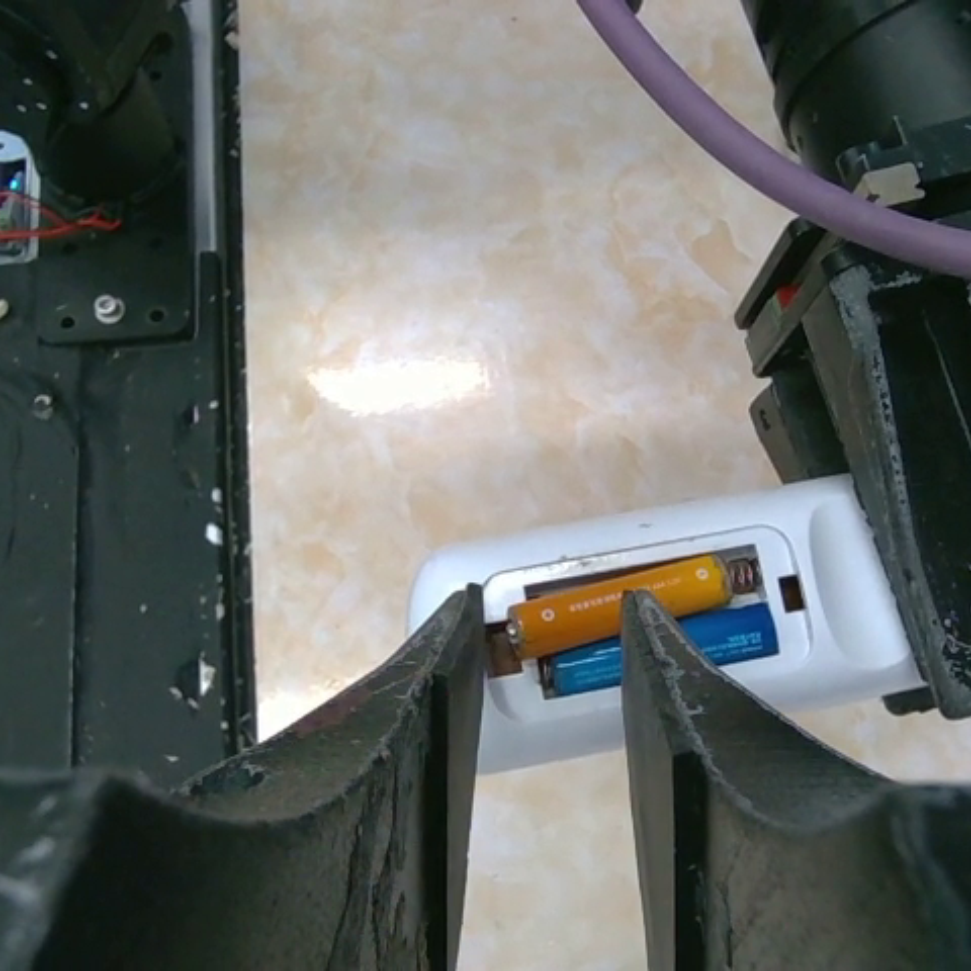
### Measuring sideways from the blue battery at column 733, row 636, which edge of the frame, right or left, could a ruler reach in the shortest distance?
(A) left (B) right
B

### Is the blue battery at column 733, row 636's center x pixel coordinate greater than the orange battery at column 565, row 618's?
(A) yes (B) no
A

